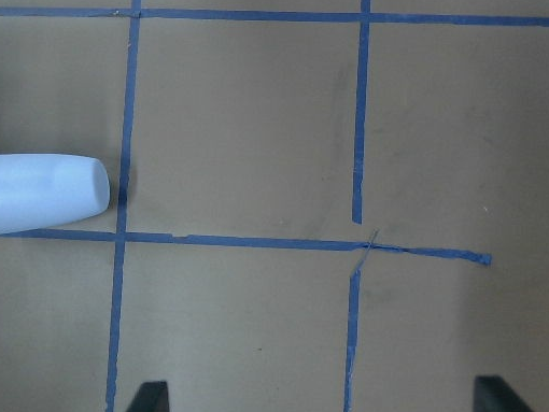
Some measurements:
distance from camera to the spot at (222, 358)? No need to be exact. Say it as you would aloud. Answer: Fifty-one centimetres.
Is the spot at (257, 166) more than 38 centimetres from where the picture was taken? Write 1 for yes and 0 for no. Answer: 1
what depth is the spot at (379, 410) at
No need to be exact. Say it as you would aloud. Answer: Fifty centimetres.
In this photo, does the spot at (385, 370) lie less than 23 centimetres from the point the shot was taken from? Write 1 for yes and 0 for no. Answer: 0
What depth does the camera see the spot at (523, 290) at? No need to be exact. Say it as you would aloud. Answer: Fifty centimetres.
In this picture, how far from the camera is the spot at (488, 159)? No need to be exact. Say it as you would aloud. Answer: Fifty-one centimetres.
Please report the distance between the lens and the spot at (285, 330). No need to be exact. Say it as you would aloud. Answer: Fifty-one centimetres.
